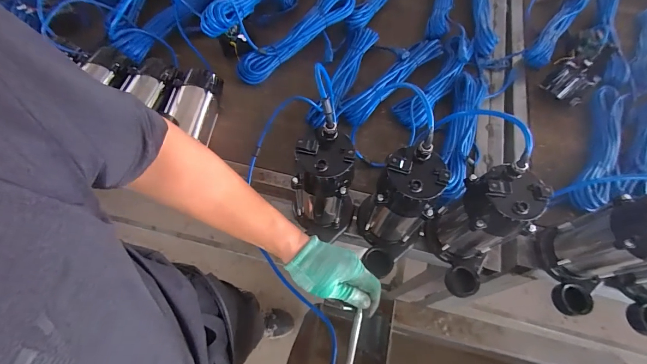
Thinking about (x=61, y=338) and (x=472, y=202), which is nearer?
(x=61, y=338)

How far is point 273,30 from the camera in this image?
0.939 m

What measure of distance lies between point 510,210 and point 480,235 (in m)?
0.100

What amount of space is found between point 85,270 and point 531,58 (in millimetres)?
1001

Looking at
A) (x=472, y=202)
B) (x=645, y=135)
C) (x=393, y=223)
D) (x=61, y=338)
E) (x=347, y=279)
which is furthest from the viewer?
(x=645, y=135)

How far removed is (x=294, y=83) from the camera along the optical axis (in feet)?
2.727

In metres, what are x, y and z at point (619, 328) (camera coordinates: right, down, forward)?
(1.106, 0.548, 1.198)

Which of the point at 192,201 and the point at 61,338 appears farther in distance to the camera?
the point at 192,201

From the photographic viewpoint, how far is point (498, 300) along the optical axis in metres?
1.358

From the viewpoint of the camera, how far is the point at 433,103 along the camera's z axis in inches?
30.56

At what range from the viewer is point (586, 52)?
0.818 metres

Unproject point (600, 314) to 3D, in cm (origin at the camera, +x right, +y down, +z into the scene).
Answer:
(107.1, 51.3, 123.7)

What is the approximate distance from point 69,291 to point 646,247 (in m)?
0.649

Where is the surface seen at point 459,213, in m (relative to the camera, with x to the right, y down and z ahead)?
(0.230, 0.054, 0.543)

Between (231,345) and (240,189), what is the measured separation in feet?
0.854

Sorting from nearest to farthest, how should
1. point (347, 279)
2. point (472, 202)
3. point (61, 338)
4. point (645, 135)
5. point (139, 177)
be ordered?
point (61, 338), point (139, 177), point (347, 279), point (472, 202), point (645, 135)

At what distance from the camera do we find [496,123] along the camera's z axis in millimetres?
759

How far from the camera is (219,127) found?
75.0cm

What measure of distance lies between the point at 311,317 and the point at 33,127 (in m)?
0.499

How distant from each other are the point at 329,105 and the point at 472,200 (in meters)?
0.275

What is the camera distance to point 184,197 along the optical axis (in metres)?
0.397

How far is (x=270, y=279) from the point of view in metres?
1.384
